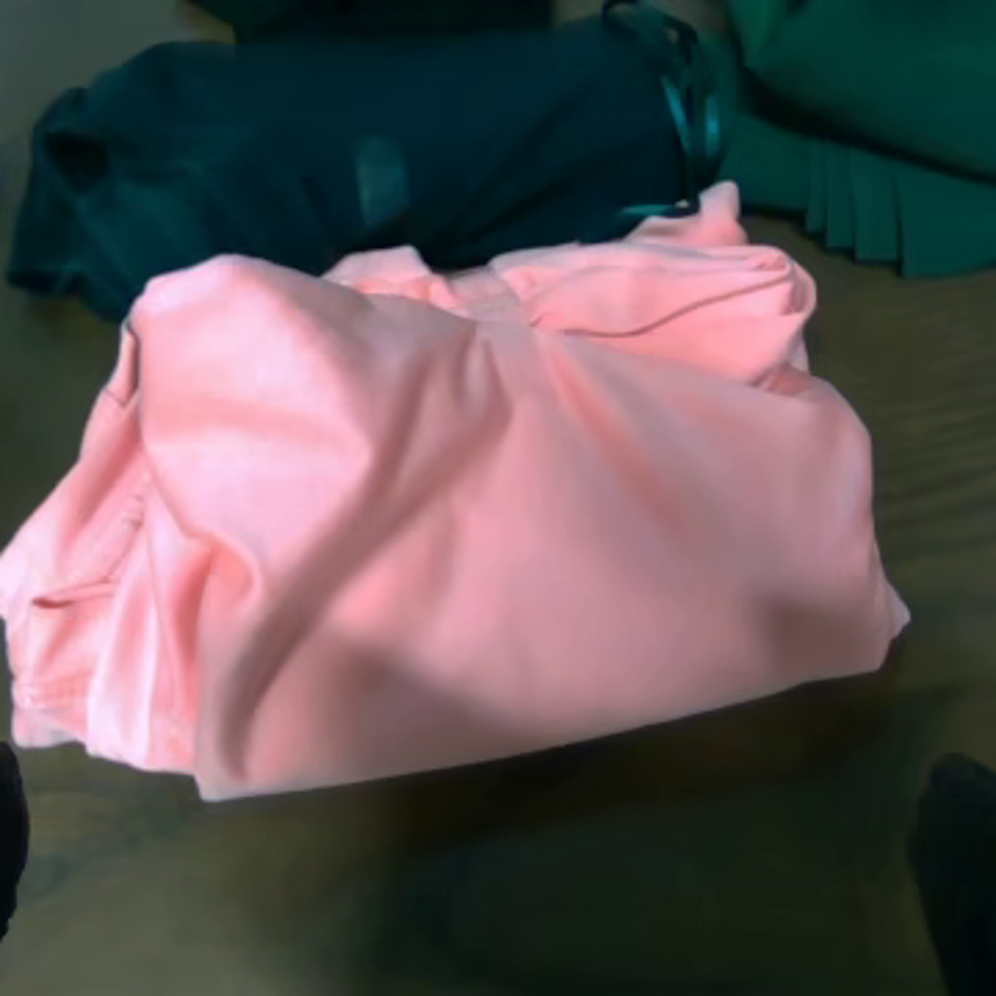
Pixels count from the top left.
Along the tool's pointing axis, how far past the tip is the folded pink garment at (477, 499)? 0.059 meters
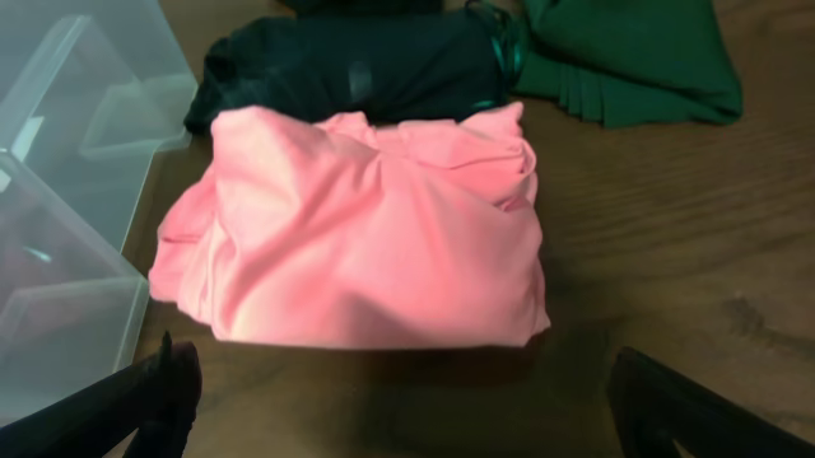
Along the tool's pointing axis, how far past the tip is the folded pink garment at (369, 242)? 0.054 meters
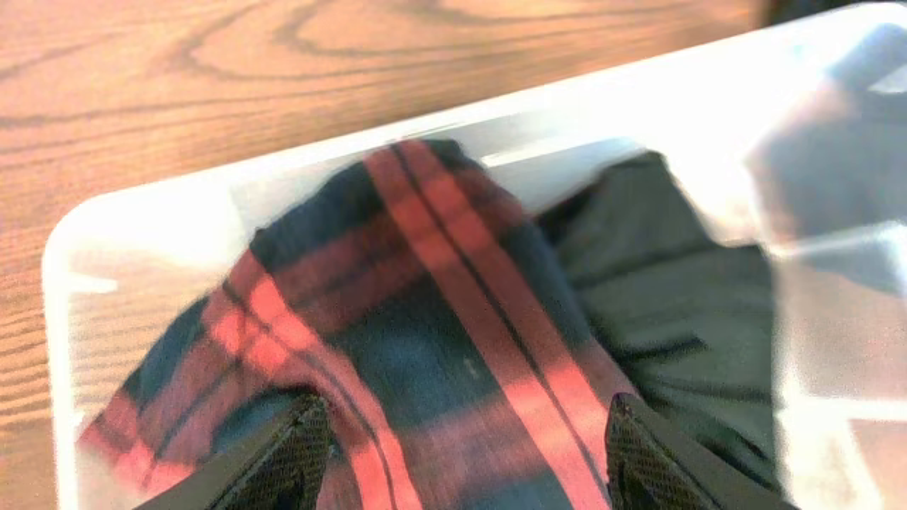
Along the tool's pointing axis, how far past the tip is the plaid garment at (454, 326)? 0.078 meters
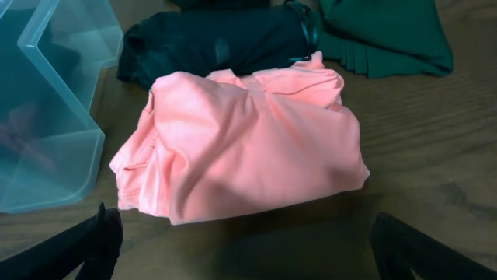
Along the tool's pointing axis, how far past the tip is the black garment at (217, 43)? 0.187 meters
